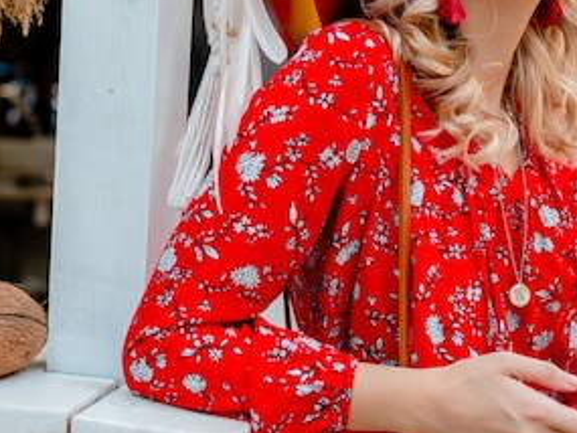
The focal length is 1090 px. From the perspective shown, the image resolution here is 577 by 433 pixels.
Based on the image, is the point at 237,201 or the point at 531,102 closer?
the point at 237,201

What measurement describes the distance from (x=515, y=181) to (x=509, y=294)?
0.50 ft

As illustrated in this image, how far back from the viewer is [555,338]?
1.50m

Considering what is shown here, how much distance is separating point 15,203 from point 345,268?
14.3 feet

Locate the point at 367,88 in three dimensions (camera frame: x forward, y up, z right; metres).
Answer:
(1.30, 0.15, 0.09)

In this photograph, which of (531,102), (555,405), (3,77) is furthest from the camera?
(3,77)

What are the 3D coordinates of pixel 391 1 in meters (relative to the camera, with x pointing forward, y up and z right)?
(1.41, 0.28, 0.13)

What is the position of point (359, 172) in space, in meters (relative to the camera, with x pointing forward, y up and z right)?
(1.31, 0.05, 0.08)

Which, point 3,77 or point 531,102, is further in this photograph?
point 3,77

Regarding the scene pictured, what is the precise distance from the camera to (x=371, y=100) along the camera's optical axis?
4.26ft

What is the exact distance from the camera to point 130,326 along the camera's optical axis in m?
1.28

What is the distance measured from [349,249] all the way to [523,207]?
0.25m

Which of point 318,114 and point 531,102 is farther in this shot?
point 531,102

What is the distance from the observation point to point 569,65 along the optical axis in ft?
5.47

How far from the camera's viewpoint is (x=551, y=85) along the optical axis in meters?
1.59

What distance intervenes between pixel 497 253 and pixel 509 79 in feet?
1.07

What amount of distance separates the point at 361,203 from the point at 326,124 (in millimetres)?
121

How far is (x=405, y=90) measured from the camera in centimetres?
134

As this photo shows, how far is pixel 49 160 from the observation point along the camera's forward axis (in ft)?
17.0

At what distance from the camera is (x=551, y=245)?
1449mm

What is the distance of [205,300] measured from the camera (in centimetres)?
122

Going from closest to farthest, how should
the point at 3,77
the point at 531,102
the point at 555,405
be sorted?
the point at 555,405
the point at 531,102
the point at 3,77

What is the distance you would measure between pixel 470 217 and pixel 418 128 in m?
0.13
